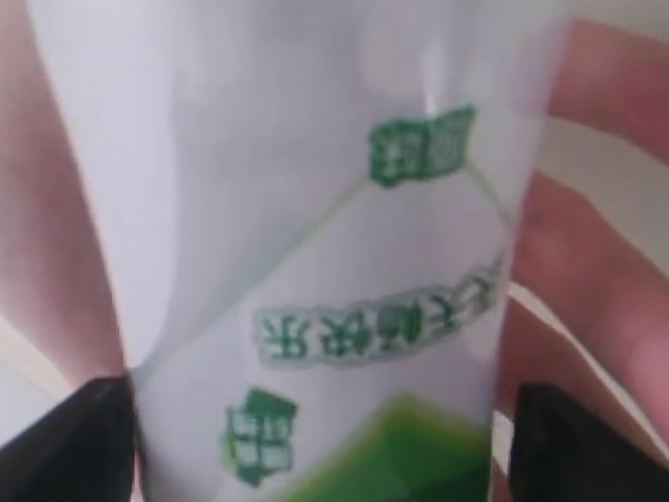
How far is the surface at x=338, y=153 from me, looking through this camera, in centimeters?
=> The camera is 7.5cm from the surface at x=338, y=153.
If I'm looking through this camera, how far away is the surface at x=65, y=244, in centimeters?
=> 14.5cm, roughly.
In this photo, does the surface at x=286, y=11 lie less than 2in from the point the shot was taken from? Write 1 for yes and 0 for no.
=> 0
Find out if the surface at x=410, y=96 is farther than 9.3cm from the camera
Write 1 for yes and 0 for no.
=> 0
